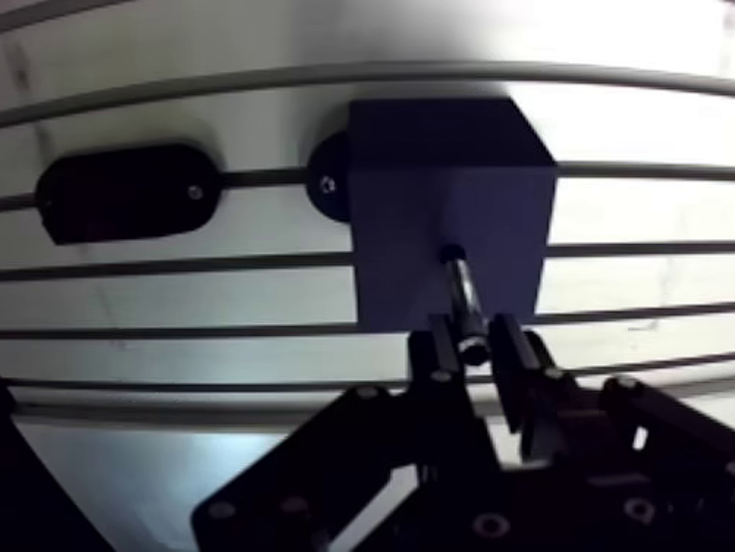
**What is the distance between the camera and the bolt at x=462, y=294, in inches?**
About 7.4 in.

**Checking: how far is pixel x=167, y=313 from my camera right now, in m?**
About 0.320 m.

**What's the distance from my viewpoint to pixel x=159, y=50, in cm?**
About 22.6 cm.

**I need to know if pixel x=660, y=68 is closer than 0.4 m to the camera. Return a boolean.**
True

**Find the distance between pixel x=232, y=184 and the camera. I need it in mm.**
About 275 mm.

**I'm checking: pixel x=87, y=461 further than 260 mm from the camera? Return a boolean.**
True

